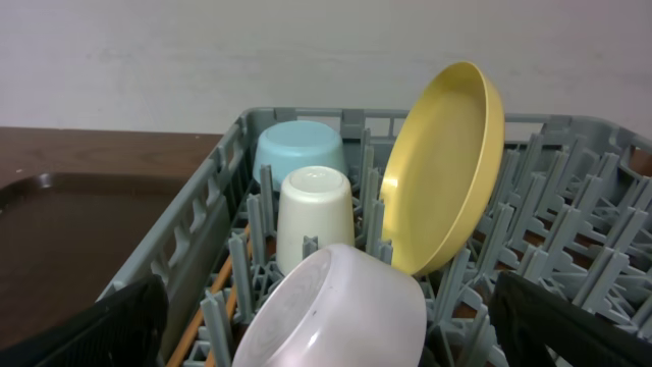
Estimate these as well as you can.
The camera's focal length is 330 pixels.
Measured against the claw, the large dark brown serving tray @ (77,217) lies left.
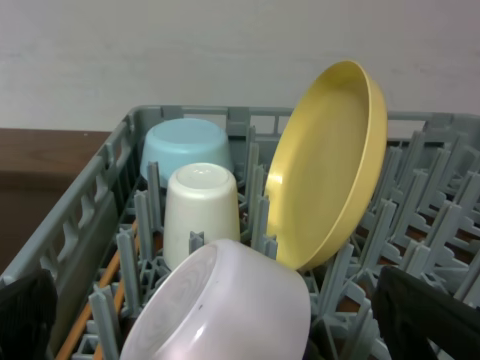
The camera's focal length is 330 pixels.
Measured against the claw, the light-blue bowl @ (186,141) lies left.
